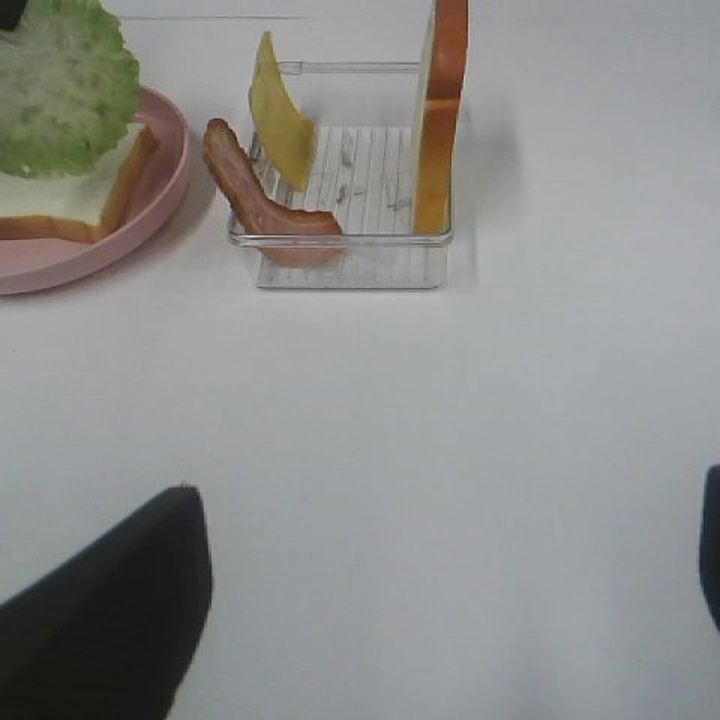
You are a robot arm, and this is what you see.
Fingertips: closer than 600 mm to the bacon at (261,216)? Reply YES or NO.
YES
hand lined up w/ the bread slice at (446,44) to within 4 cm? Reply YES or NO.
NO
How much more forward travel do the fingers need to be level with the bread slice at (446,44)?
335 mm
